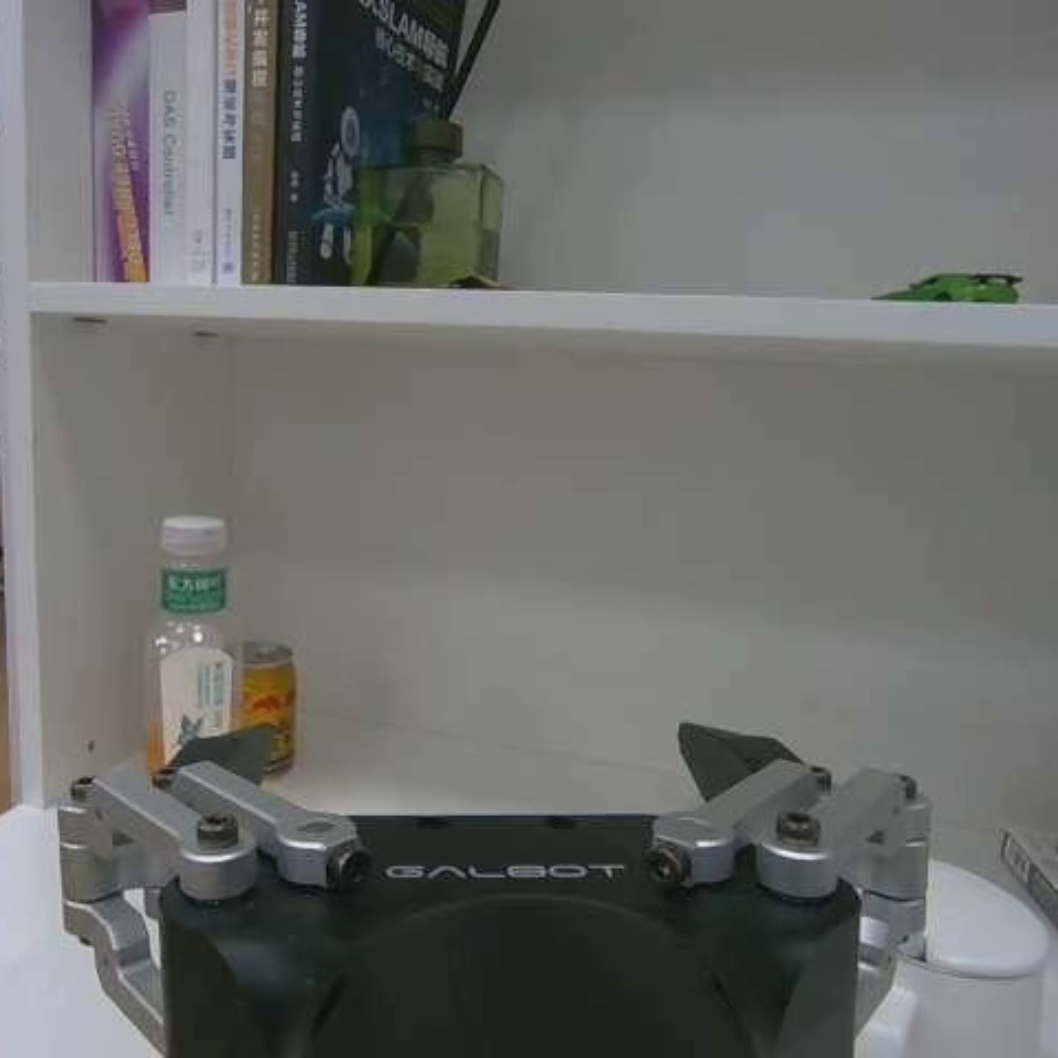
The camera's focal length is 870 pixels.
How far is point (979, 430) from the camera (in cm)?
59.1
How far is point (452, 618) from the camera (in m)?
0.72
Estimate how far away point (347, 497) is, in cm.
73.8
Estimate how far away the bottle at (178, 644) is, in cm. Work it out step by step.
True size ~ 5.0 cm
Opposite edges: (148, 644), (230, 644)
Size in the image = 230 - 148 = 82 px
Distance from the camera = focal length * true size / size in the image = 870 * 5.0 / 82 = 53.0 cm
